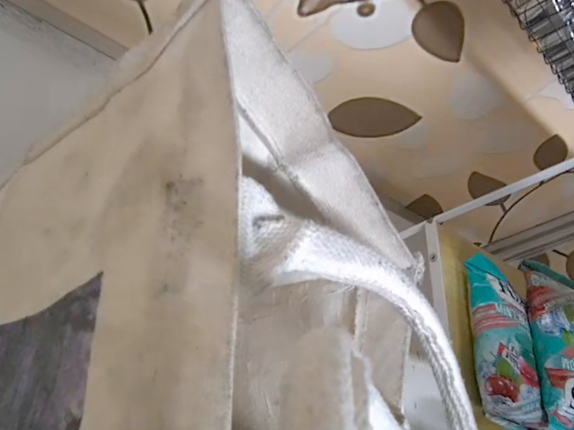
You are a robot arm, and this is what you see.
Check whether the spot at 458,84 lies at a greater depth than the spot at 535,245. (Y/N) N
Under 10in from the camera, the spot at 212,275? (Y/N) Y
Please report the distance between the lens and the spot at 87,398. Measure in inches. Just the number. 7.4
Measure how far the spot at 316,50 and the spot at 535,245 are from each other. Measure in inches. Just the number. 22.8
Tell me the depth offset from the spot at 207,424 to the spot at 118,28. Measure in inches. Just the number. 15.6
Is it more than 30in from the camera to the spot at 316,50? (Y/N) N
